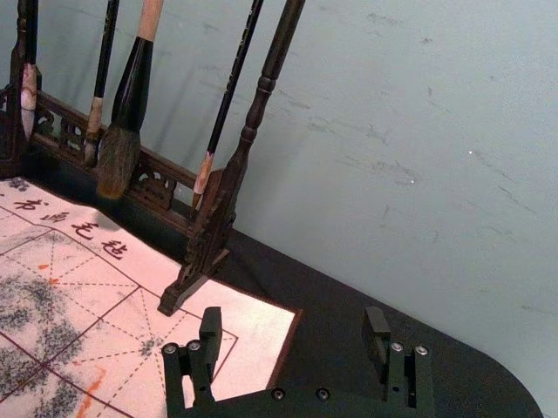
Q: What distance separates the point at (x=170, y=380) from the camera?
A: It's roughly 124 mm from the lens.
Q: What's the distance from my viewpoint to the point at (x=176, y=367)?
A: 130 mm.
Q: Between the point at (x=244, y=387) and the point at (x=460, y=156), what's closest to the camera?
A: The nearer one is the point at (x=244, y=387).
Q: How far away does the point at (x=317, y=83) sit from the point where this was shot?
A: It's about 368 mm away.
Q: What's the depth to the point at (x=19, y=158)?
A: Roughly 372 mm from the viewpoint.
